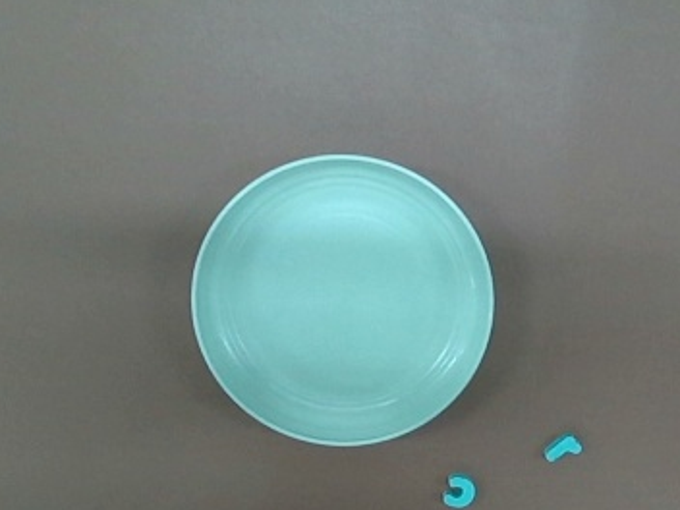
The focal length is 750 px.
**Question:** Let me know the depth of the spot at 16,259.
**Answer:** 52.5 centimeters

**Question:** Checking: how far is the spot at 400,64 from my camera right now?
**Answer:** 48.9 centimeters

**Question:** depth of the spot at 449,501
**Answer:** 54.0 centimeters

